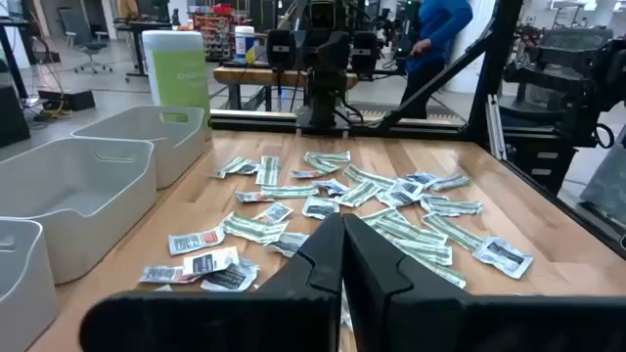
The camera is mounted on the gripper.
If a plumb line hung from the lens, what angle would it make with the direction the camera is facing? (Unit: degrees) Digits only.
65
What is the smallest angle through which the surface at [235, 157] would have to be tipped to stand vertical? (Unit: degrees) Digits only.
90
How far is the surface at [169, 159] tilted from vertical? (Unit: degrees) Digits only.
7
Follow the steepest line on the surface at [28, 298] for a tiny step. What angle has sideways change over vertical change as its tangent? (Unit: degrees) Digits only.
5
